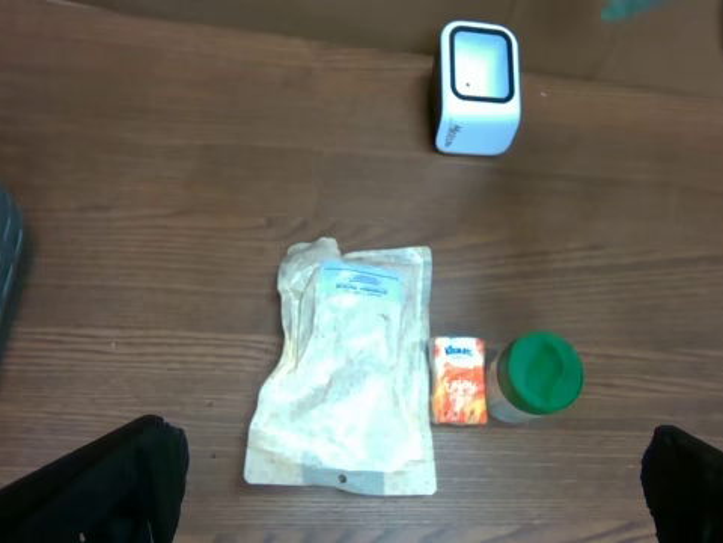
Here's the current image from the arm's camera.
distance from camera to the bottle? Round it. -> 39 centimetres
6 centimetres of clearance, enough for the bottle? True or false? -> false
Depth reading at the pale pouch? Round it. -> 40 centimetres
